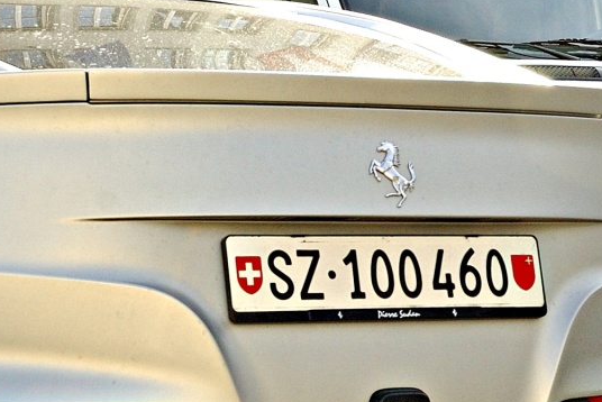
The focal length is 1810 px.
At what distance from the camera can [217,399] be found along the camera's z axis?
2886mm

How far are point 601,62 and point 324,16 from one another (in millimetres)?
2610

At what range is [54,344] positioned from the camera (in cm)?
285

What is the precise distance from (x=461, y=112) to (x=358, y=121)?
0.66ft

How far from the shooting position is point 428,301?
3.08m

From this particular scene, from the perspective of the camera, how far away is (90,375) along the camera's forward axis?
2.86m

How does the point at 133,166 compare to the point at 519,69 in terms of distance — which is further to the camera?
the point at 519,69

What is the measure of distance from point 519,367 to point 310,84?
602mm

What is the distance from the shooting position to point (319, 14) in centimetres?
439

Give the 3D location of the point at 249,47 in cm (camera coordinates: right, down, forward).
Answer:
(-10, -30, 357)

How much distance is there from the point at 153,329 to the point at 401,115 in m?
0.61

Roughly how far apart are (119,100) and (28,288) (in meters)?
0.35

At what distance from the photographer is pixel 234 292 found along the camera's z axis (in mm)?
2940

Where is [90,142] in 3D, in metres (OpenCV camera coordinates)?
(-0.34, -0.10, 2.95)

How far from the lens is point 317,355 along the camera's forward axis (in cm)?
298

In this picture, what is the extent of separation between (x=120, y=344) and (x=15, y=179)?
1.04ft

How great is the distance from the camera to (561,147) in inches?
129

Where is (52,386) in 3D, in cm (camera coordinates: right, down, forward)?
(-39, 29, 283)

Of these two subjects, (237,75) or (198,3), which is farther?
(198,3)

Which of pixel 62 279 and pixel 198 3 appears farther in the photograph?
pixel 198 3

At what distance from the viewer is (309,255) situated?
3021 millimetres
